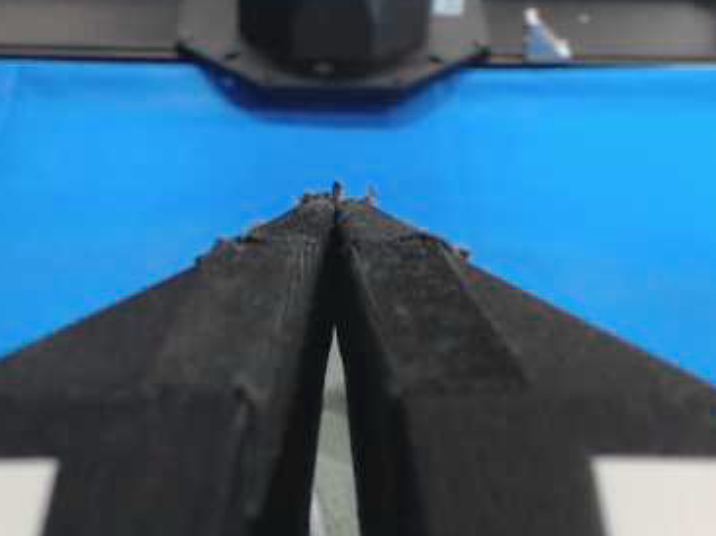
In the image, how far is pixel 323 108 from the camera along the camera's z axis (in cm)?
73.5

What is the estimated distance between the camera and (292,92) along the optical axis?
717 mm

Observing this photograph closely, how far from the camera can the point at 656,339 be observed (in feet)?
1.894

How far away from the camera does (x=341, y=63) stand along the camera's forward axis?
71.8 cm

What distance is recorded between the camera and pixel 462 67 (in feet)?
2.464
